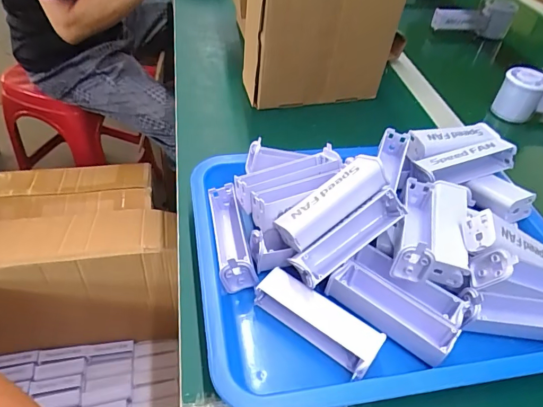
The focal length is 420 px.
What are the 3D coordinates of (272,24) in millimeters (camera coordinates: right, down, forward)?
(1, -204, 480)

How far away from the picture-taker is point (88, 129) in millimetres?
1130

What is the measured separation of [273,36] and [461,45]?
1.927ft

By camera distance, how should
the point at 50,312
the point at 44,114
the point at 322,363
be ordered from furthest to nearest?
the point at 44,114, the point at 50,312, the point at 322,363

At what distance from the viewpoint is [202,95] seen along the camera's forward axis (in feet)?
1.951

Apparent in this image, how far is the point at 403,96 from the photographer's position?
66.2 cm

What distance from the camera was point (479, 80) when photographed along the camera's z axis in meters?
0.979

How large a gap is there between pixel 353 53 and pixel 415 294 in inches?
13.96

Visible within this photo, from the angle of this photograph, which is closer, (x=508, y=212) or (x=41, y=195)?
(x=508, y=212)

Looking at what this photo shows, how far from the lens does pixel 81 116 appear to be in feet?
3.633

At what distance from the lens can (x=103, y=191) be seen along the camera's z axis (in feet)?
3.195

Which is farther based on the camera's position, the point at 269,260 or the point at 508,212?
the point at 508,212

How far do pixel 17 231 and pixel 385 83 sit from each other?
0.765 metres

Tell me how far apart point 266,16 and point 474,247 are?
330mm

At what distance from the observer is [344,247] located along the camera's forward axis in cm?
36.3

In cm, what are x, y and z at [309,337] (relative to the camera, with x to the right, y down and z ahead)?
(3.0, 10.5, 32.4)

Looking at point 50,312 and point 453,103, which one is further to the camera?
point 453,103

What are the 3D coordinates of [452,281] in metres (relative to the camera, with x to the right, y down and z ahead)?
(0.148, 0.064, 0.345)

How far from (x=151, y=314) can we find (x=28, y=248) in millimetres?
291

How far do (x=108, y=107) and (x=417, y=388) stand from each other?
980mm

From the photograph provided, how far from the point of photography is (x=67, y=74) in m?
1.040

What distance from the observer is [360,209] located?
351mm

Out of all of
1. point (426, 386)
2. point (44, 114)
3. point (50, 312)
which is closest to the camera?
point (426, 386)
